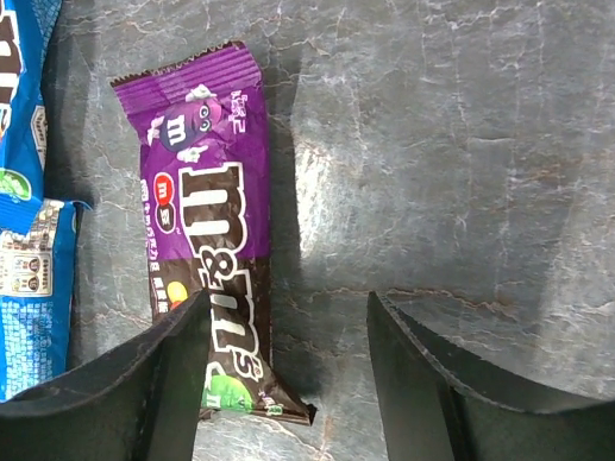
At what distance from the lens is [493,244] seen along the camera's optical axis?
0.140 meters

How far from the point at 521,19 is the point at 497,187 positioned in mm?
47

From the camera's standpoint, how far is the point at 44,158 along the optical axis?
0.197 meters

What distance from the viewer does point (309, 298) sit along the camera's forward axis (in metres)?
0.162

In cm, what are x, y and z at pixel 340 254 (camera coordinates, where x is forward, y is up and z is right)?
(15.6, -0.8, 1.1)

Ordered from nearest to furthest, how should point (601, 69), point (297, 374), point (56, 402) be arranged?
point (56, 402)
point (601, 69)
point (297, 374)

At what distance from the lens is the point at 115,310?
192 mm

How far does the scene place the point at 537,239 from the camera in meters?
0.135

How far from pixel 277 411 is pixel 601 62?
0.141 m

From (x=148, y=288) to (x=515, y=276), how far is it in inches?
5.30

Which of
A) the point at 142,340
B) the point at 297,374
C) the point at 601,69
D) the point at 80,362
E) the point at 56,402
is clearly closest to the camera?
the point at 56,402

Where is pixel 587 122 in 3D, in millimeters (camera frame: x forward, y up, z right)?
(128, 29, 76)

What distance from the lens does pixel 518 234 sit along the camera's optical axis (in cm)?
13.7

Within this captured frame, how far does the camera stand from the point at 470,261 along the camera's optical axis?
5.60 inches

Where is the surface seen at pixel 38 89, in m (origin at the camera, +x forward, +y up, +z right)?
(0.175, 0.054, -0.103)

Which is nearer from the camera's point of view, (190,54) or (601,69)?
(601,69)

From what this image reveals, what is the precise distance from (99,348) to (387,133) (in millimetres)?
150

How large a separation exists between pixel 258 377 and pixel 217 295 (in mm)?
30

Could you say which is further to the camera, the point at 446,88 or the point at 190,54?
the point at 190,54

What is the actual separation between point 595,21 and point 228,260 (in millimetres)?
123

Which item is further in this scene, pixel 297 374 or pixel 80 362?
pixel 80 362

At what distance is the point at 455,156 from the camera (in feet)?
0.462

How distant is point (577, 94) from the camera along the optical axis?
12.9 centimetres
